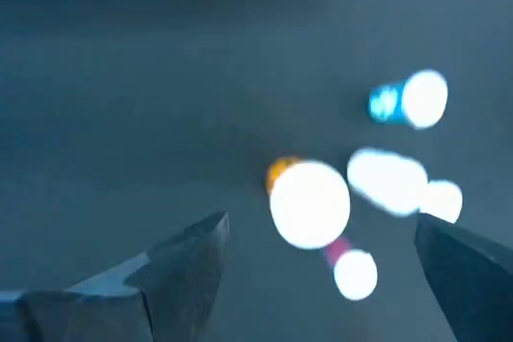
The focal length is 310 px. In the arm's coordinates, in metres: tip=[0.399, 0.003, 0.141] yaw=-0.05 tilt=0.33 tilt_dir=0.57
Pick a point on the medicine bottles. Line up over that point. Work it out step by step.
Medicine bottles: pixel (311, 204)
Going straight down, the gripper lands at: (278, 184)
Error right in the image ≈ 0.019 m
Error up in the image ≈ -0.012 m
Image right, in the arm's axes = (cos(yaw), sin(yaw)) = (cos(-0.05), sin(-0.05)) = (0.999, -0.050)
Image up, in the arm's axes = (-sin(yaw), cos(yaw)) = (0.050, 0.999)
Move = error right × image right + error up × image up = 0.019 × (0.999, -0.050) + (-0.012) × (0.050, 0.999) = (0.018, -0.013) m
New position = tip + move = (0.399, 0.003) + (0.018, -0.013) = (0.417, -0.010) m
Distance to move = √(0.018² + (-0.013)²) = 0.022 m
Lined up before the move (within 0.02 m)? 0.022 ≥ 0.02, so no
